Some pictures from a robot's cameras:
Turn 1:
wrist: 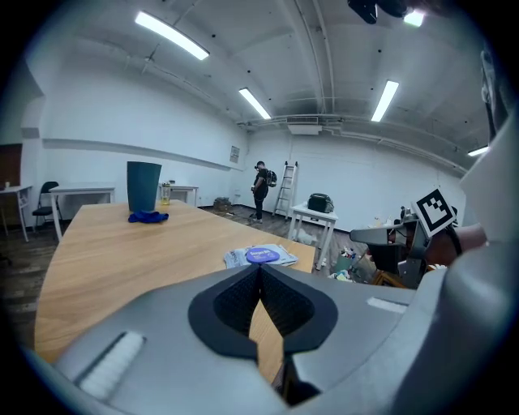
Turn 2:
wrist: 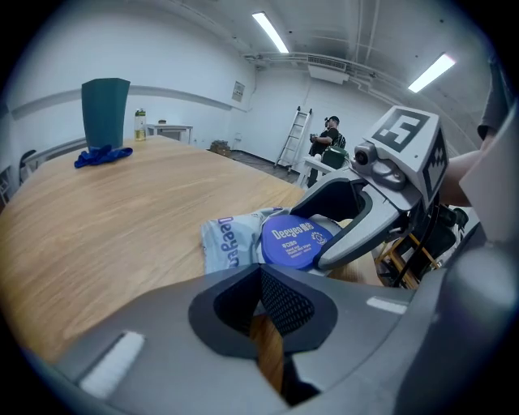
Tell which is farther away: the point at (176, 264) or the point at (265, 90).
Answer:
Of the pair the point at (176, 264) and the point at (265, 90), the one farther out is the point at (265, 90).
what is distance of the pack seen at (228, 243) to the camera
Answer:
The pack seen at (228, 243) has a depth from the camera of 0.11 m.
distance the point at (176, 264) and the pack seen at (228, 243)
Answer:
The distance from the point at (176, 264) to the pack seen at (228, 243) is 0.06 m.
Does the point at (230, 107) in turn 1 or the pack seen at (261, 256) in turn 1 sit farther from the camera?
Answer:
Of the point at (230, 107) in turn 1 and the pack seen at (261, 256) in turn 1, the one sitting further away is the point at (230, 107) in turn 1.
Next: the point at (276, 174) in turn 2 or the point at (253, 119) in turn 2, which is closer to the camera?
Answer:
Between the point at (276, 174) in turn 2 and the point at (253, 119) in turn 2, the one more in the foreground is the point at (276, 174) in turn 2.
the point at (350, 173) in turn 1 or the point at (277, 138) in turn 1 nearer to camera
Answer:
Between the point at (350, 173) in turn 1 and the point at (277, 138) in turn 1, the lens is nearest to the point at (350, 173) in turn 1.
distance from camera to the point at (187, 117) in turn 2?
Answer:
The point at (187, 117) in turn 2 has a depth from the camera of 2.24 m.
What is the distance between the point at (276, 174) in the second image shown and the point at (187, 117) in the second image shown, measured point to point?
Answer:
The point at (187, 117) in the second image shown lies at a distance from the point at (276, 174) in the second image shown of about 2.50 m.
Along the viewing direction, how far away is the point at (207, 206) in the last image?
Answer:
Seen from the camera, the point at (207, 206) in the last image lies at a depth of 0.18 m.
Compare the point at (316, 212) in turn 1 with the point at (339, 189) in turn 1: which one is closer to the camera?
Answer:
Of the point at (316, 212) in turn 1 and the point at (339, 189) in turn 1, the one in front from the camera's view is the point at (316, 212) in turn 1.
